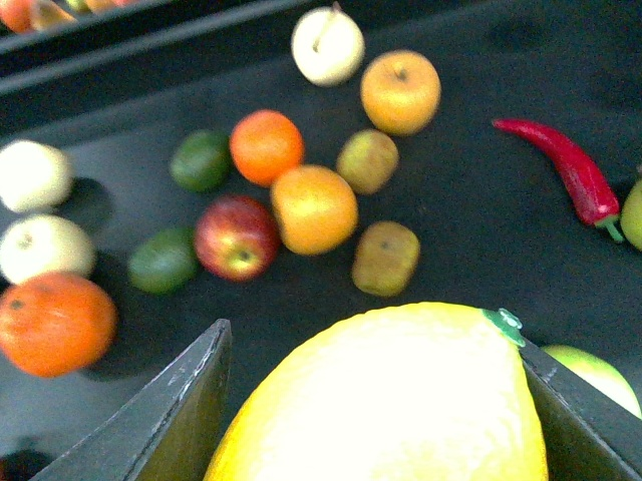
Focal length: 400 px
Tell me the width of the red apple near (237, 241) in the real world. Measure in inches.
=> About 3.1 in.
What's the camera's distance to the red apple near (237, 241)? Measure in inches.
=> About 14.2 in.
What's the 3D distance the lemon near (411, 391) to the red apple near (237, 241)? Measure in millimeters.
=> About 309 mm.
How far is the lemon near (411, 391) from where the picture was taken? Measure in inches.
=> About 2.7 in.
